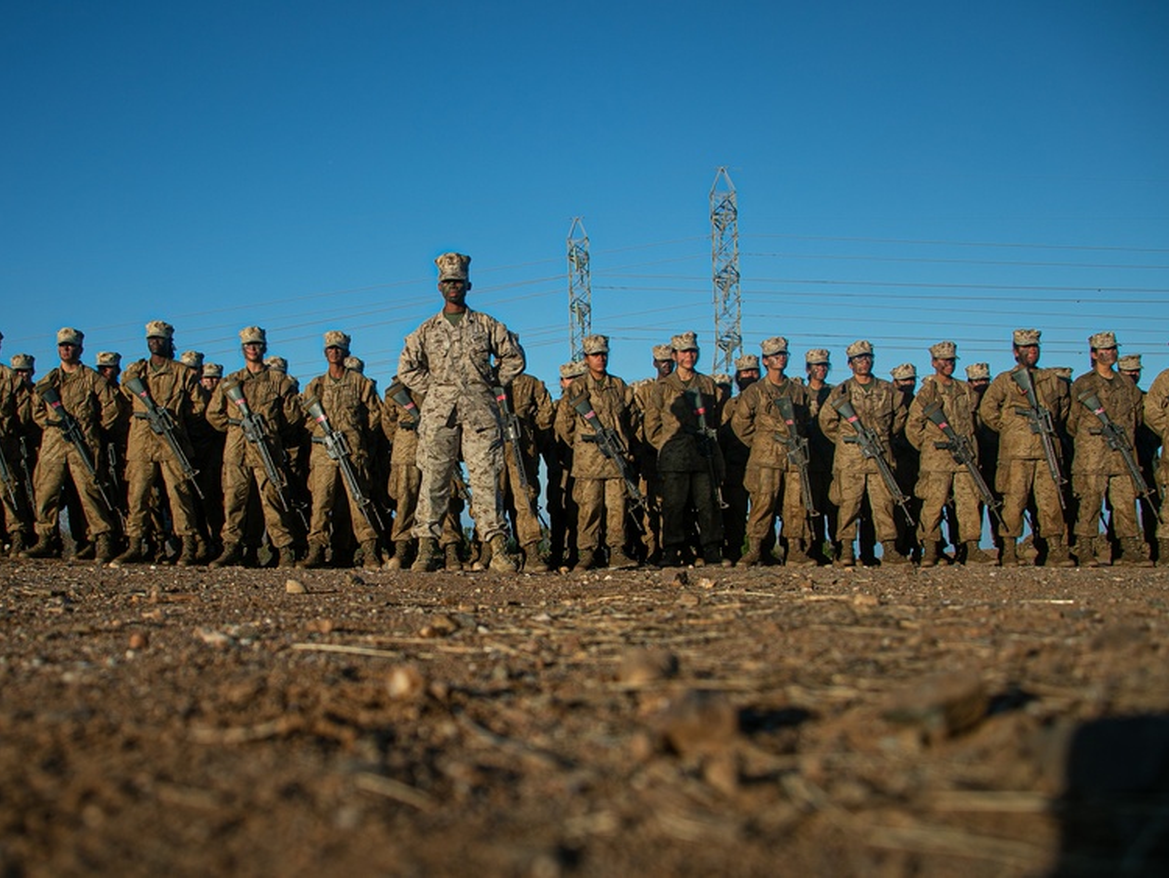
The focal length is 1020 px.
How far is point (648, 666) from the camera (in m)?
3.096
